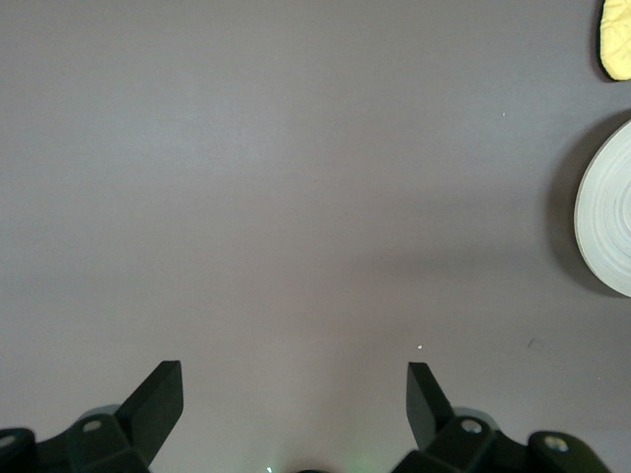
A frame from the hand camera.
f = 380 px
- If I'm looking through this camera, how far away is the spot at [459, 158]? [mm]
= 589
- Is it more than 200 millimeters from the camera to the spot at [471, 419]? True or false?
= False
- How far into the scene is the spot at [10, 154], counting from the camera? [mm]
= 602
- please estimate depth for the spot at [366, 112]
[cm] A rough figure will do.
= 58
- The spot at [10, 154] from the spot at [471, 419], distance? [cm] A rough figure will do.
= 75
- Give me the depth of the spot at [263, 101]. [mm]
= 577
